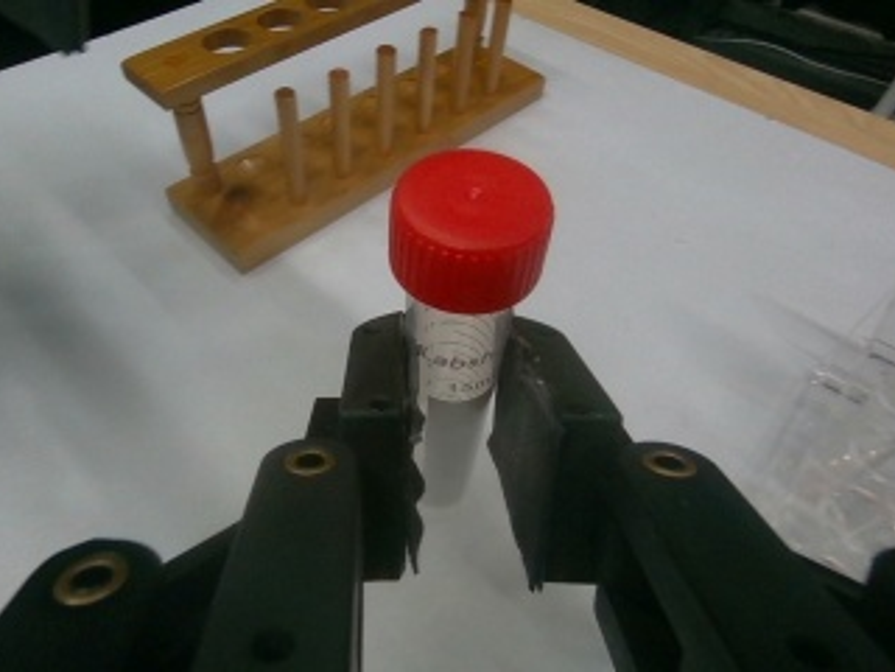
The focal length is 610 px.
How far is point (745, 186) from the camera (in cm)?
34.6
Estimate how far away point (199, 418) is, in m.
0.248
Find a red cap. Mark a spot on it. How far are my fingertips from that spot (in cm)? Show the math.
Where the fingertips would meet: pixel (441, 371), depth ~ 11.2 cm
Red cap: pixel (471, 203), depth ~ 6.2 cm
Ahead = object depth - fingertip depth = 6.2 - 11.2 = -5.0 cm
Right of the fingertips ~ -0.1 cm
Down from the fingertips ~ -2.0 cm
Distance = sqrt(ahead**2 + right**2 + down**2) = sqrt((-5.0)**2 + (-0.1)**2 + (-2.0)**2) = 5.4 cm
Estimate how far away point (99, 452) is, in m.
0.238
